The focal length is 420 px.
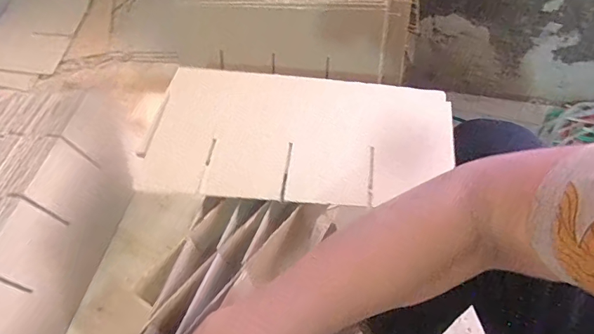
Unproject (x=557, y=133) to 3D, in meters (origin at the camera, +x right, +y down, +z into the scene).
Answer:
(0.600, -0.077, 0.965)

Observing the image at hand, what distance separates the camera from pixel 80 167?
1.716 ft

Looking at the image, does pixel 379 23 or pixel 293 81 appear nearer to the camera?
pixel 293 81

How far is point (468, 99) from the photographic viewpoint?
3.443 ft

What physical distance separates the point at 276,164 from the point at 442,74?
0.761 meters

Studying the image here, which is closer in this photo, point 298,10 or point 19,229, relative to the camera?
point 19,229

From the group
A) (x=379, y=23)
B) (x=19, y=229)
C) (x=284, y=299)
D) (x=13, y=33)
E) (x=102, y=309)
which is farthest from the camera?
(x=13, y=33)

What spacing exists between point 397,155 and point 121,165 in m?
0.378

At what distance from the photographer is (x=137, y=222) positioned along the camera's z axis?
1.878 feet

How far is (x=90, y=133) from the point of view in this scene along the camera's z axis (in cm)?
53.8

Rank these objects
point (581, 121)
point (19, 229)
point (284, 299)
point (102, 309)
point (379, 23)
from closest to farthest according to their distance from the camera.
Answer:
point (284, 299) → point (19, 229) → point (102, 309) → point (379, 23) → point (581, 121)

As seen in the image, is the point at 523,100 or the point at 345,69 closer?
the point at 345,69

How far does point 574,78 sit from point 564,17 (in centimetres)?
17.0

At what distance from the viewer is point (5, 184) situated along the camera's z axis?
473mm

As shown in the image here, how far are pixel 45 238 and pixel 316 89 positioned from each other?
35.6 cm

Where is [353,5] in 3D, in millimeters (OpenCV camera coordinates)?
(80, -229, 591)

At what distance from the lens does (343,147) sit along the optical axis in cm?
44.0

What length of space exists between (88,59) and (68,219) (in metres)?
0.375

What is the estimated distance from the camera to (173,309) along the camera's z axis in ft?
1.218

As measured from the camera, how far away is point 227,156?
0.442m

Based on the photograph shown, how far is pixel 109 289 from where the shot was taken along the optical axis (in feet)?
1.740

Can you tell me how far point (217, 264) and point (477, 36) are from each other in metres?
0.836

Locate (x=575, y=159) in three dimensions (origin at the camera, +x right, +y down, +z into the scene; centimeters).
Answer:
(14.8, -0.4, 22.2)
